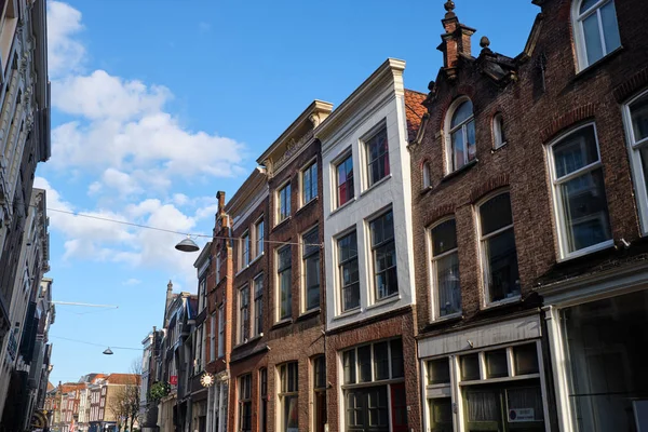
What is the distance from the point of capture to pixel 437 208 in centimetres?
1509

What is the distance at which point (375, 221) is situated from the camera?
17875 millimetres

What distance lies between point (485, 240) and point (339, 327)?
20.9 ft

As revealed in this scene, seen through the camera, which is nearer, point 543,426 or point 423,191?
point 543,426

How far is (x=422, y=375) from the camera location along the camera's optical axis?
14555 millimetres

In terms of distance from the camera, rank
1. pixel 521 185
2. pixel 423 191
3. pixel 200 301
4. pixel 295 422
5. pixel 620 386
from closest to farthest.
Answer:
pixel 620 386
pixel 521 185
pixel 423 191
pixel 295 422
pixel 200 301

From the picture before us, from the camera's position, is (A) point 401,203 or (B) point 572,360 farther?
(A) point 401,203

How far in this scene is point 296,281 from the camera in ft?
71.7

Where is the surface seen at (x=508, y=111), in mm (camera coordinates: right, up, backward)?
(3960, 2241, -13234)

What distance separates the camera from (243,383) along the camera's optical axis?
25797 millimetres

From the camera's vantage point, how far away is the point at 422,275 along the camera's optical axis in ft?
50.2

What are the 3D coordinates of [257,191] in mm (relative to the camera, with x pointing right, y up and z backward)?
(-2882, 1054, -26703)

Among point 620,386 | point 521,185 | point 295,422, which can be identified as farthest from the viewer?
point 295,422

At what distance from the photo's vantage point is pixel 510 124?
518 inches

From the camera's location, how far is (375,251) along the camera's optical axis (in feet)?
58.0

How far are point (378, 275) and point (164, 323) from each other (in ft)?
129

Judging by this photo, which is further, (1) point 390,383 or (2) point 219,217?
(2) point 219,217

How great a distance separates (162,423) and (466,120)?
1436 inches

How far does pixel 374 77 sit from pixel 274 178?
8323 mm

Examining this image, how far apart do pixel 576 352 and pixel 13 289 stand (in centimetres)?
2052

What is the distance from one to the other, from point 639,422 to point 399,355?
6.85 meters

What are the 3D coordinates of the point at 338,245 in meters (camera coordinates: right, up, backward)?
(0.47, -0.95, -19.64)

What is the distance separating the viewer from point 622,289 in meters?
10.1
